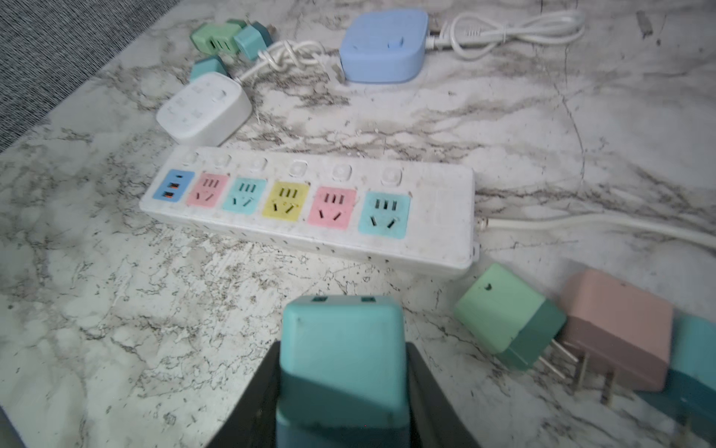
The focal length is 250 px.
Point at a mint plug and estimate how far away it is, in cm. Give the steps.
Pixel: (503, 322)
Edge pixels: (497, 358), (545, 297)
Apparent size = sqrt((545 - 497)**2 + (358 - 297)**2) = 78 px
Physical size ~ 4.4 cm
Distance from the camera = focal length * physical size / apparent size = 250 * 4.4 / 78 = 14.1 cm
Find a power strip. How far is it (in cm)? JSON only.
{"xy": [310, 206], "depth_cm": 20.9}
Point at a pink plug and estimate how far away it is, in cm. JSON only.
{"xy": [615, 329], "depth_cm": 13.7}
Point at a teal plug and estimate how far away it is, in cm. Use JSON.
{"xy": [341, 329], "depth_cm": 7.9}
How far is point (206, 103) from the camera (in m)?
0.318
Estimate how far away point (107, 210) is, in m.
0.310
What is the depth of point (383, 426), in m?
0.073
